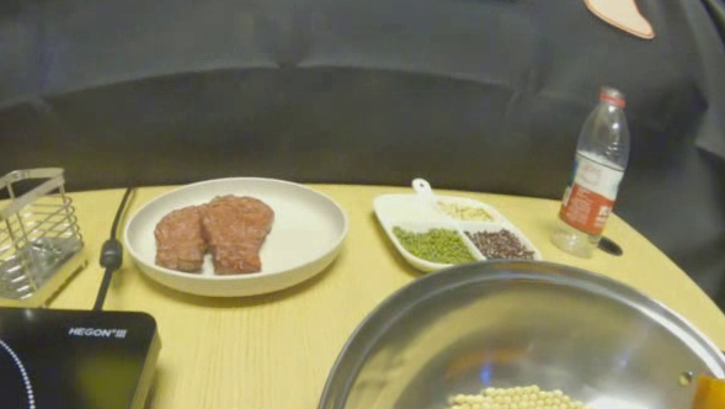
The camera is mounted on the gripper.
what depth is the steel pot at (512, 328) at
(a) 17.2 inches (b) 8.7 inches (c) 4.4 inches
(b) 8.7 inches
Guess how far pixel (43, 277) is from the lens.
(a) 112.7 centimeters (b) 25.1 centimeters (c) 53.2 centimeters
(b) 25.1 centimeters
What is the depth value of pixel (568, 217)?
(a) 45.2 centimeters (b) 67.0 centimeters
(a) 45.2 centimeters
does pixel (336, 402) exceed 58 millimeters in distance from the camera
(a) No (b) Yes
(b) Yes
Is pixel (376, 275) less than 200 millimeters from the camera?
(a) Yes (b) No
(b) No
